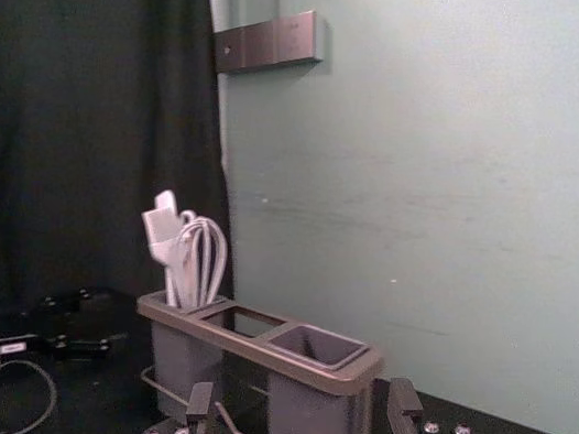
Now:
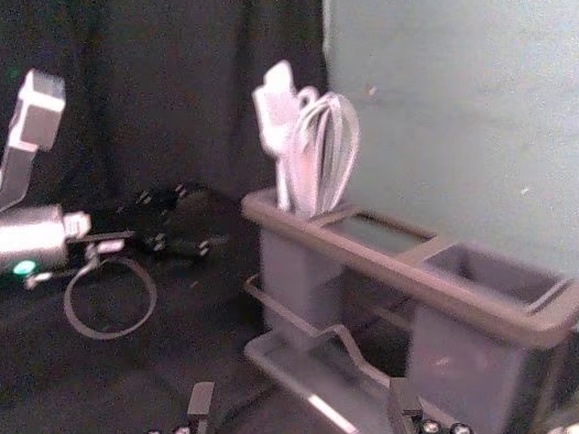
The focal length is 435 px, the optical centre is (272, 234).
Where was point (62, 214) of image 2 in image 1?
out of view
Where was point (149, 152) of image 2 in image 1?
[55, 259]
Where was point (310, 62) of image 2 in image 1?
[210, 177]
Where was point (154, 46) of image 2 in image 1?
[65, 164]
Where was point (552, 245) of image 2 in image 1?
[419, 326]
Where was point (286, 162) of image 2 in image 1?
[172, 269]
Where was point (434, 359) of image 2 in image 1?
[286, 418]
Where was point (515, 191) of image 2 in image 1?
[385, 282]
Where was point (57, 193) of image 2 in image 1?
out of view
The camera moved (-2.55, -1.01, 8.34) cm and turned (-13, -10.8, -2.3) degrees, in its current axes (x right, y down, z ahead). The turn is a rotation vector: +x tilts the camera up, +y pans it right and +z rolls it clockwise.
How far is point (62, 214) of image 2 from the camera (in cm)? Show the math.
In image 1: out of view, so can't triangulate
Depth by eye ≈ 39.3 cm
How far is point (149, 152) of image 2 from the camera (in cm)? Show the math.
In image 1: (55, 259)
Lens distortion: small
With the camera's turn undone = (55, 259) rotated by (13, 10.8, 2.3) degrees = (149, 154)
Disparity in y = 154 − 152 = 2 px, too small to triangulate
Depth by eye ≈ 86.3 cm
